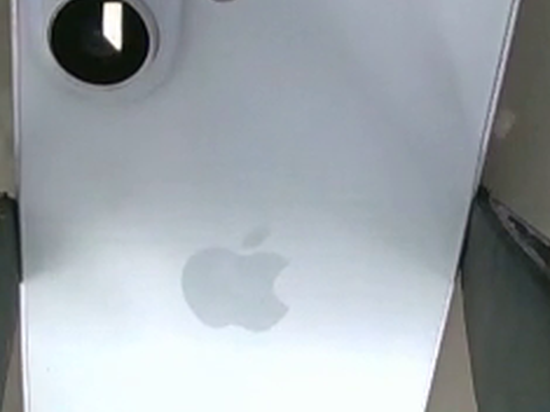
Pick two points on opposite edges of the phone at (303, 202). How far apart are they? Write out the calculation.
True size: about 6.8 cm
Endpoints: (20, 180), (465, 215)
Apparent size = sqrt((465 - 20)^2 + (215 - 180)^2) = 446 px
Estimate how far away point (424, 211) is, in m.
0.141
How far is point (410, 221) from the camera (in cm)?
14.2
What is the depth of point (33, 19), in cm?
12.7
